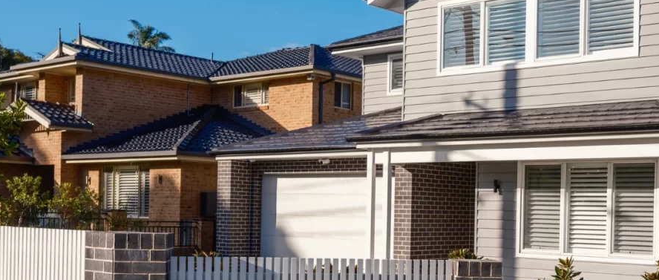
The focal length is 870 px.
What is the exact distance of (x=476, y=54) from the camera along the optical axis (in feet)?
44.8

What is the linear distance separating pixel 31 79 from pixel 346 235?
47.9ft

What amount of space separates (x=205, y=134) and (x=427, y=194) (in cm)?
1066

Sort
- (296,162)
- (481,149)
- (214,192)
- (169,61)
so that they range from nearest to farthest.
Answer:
(481,149), (296,162), (214,192), (169,61)

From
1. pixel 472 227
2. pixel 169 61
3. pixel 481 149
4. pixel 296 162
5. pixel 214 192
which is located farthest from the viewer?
pixel 169 61

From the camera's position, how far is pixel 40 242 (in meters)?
8.61

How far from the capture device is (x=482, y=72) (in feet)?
44.4

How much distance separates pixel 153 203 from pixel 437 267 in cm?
1626

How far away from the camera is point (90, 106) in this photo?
25.1 meters

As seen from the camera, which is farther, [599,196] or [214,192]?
[214,192]

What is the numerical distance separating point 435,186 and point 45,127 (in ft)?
45.4

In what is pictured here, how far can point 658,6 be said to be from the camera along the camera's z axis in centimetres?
1154

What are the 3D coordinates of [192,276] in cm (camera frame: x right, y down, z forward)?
(-118, 119, 770)

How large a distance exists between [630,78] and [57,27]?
66.2ft

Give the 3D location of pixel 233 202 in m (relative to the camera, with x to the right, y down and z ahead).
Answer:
(-2.00, 1.31, 18.51)

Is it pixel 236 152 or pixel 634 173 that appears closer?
pixel 634 173

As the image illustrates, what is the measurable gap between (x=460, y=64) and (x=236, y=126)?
40.3 feet

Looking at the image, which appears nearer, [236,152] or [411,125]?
[411,125]

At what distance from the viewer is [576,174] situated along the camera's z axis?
12.8 metres

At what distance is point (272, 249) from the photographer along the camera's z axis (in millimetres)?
18656

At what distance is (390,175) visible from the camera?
43.1 ft

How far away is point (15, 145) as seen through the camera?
44.7ft

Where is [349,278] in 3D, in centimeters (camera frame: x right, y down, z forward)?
(18, 122, 766)
